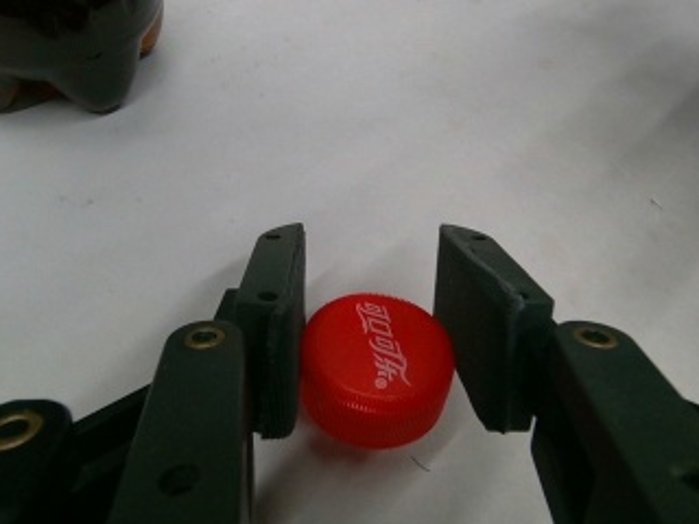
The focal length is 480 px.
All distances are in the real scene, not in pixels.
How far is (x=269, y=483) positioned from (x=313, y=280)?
4.7 cm

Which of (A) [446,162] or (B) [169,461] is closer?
(B) [169,461]

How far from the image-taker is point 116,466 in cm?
6.0

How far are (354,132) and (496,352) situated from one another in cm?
9.3

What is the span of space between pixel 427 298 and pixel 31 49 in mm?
107

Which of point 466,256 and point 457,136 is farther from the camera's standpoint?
point 457,136

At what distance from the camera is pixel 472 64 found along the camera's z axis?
0.177 m

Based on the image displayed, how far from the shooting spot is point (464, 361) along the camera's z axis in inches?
3.41

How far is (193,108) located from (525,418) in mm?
119

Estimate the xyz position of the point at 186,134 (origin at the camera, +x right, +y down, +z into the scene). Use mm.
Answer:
(-46, -36, 132)

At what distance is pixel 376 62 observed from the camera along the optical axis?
16.5 cm

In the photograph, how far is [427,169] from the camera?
145 mm

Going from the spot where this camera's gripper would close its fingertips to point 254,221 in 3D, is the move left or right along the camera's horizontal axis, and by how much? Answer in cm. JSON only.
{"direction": "left", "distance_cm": 3.2}

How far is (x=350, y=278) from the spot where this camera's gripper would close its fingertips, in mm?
10

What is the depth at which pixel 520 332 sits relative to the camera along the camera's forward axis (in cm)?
6.9

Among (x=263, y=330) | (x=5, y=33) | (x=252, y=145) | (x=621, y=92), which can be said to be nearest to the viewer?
(x=263, y=330)

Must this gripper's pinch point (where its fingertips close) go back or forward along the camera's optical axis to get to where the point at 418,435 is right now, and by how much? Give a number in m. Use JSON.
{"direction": "back", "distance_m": 0.033}

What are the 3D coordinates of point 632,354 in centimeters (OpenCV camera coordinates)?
(3.8, 1.3, 6.4)

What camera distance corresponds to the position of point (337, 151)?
0.461 feet

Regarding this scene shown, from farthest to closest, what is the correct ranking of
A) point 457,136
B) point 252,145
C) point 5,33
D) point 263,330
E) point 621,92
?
point 621,92 > point 457,136 > point 252,145 > point 5,33 > point 263,330

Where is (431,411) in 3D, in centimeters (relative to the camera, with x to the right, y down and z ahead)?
(1.3, 2.5, 7.9)

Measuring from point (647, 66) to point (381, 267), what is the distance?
0.166m

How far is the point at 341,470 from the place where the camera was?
9.8 cm

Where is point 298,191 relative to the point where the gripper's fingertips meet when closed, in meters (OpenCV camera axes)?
(-0.021, -0.027, 0.017)

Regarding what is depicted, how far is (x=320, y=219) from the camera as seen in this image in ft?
0.417

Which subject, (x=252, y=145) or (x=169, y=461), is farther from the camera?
(x=252, y=145)

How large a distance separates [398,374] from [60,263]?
81mm
